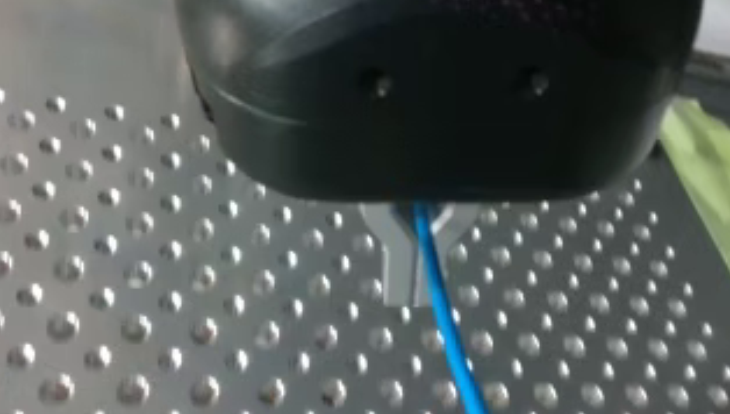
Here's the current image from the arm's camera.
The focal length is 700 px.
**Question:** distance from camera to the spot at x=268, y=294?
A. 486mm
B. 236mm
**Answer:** B. 236mm

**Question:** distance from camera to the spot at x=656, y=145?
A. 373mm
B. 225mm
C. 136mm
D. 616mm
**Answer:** A. 373mm

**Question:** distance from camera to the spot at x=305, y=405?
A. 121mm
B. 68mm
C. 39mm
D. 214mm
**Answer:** D. 214mm

